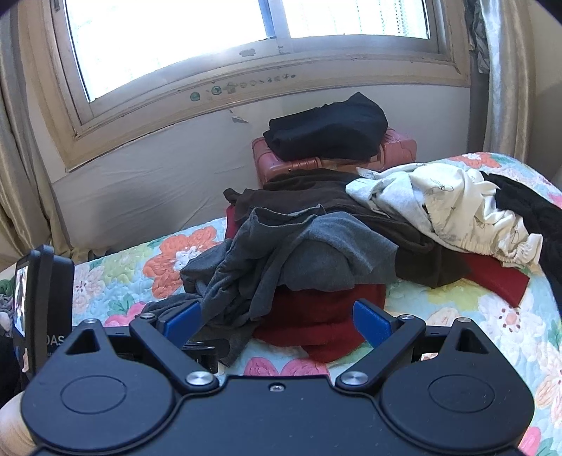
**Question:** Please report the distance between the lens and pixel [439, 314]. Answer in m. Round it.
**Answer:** 0.29 m from the camera.

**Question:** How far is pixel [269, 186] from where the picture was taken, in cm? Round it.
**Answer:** Close to 58 cm.

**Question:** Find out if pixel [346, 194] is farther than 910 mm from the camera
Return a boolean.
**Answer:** False

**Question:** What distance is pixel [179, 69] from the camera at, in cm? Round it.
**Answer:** Roughly 63 cm from the viewpoint.

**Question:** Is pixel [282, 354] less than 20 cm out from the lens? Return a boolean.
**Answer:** False

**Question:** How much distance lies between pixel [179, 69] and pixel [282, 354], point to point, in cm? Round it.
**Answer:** ~81 cm

